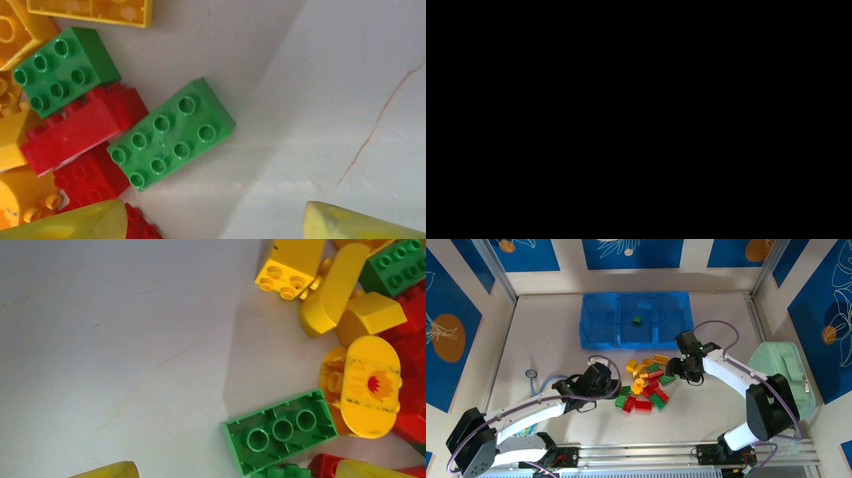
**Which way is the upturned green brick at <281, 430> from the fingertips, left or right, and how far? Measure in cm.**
Best guess: 2.8 cm right.

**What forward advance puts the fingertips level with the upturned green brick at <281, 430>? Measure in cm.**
7.3 cm or so.

